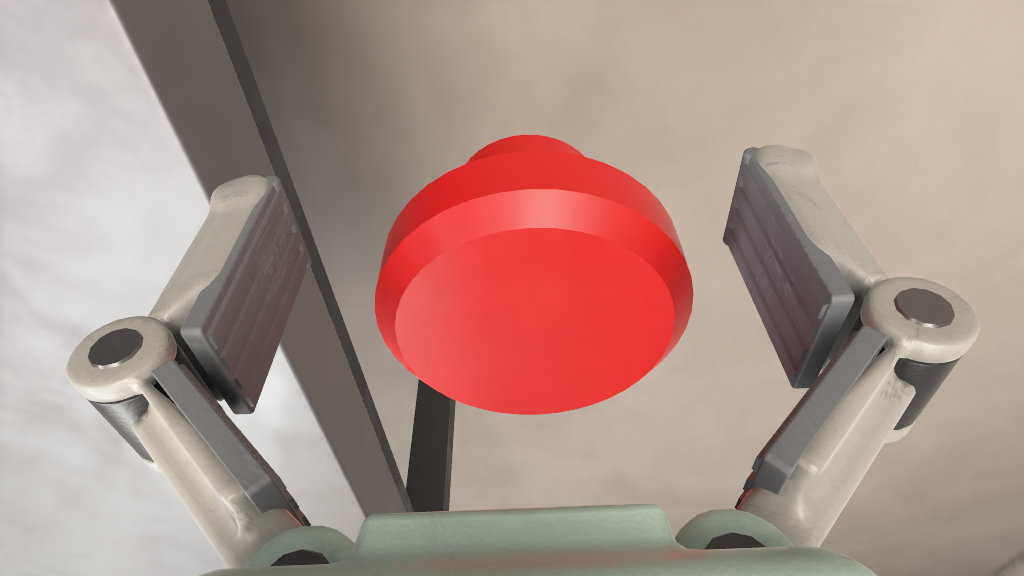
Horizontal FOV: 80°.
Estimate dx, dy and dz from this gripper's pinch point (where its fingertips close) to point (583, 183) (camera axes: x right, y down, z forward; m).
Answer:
(0.013, -0.001, -0.021)

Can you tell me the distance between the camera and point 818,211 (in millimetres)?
107

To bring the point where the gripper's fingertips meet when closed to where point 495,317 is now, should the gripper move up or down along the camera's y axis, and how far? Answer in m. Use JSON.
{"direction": "down", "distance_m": 0.024}

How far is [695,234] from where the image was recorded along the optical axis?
1.138 metres

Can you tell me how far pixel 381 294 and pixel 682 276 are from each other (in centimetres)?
6.3

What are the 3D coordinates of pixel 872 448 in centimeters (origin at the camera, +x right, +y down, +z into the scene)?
(4.9, 2.2, 8.3)

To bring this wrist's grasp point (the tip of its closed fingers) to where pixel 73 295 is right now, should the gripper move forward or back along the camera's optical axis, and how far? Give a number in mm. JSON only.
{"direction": "forward", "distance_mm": 86}

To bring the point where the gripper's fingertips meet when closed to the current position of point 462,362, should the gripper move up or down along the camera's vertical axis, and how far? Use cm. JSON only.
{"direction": "down", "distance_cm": 3.5}

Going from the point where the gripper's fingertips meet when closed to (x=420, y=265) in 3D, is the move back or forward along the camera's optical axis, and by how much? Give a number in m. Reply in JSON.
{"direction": "back", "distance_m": 0.017}

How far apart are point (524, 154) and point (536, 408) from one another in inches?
2.54

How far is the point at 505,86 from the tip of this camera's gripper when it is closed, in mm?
844

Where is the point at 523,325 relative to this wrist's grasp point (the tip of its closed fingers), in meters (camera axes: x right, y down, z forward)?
(0.002, 0.026, -0.006)

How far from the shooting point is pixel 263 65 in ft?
2.950

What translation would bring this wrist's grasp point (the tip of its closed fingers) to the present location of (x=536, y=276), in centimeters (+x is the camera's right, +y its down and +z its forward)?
(0.5, 1.6, -1.6)

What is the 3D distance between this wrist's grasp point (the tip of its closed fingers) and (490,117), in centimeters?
86.7

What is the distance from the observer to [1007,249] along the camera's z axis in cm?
117.6

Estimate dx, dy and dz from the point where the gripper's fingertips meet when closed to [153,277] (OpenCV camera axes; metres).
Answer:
(-0.127, 0.015, 0.081)

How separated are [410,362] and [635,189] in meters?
0.062

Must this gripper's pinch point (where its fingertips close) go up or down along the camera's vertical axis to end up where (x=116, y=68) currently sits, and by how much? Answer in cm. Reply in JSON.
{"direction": "up", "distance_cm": 4.0}

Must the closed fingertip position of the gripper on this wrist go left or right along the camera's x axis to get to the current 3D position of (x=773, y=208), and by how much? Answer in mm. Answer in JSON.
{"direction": "right", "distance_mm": 49}
